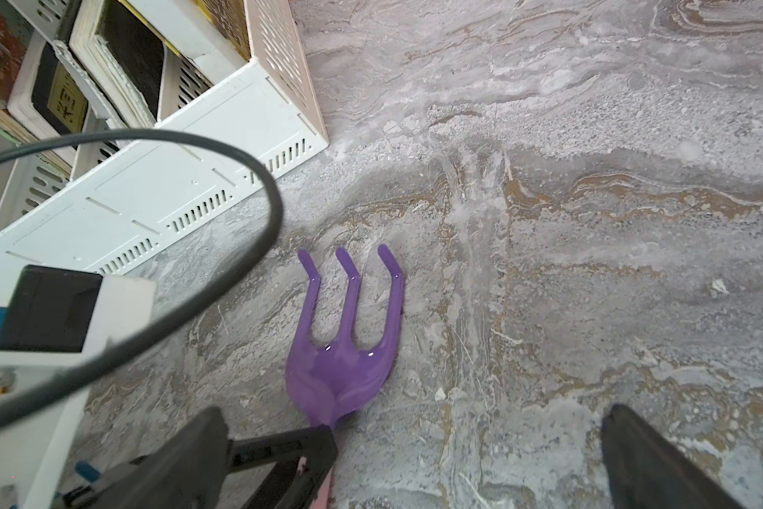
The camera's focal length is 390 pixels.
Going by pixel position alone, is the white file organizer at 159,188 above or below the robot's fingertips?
Above.
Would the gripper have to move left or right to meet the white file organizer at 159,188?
Left.
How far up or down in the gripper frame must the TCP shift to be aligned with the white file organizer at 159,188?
Down: 3.7 cm.
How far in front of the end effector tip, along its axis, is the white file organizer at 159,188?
21.7 cm.
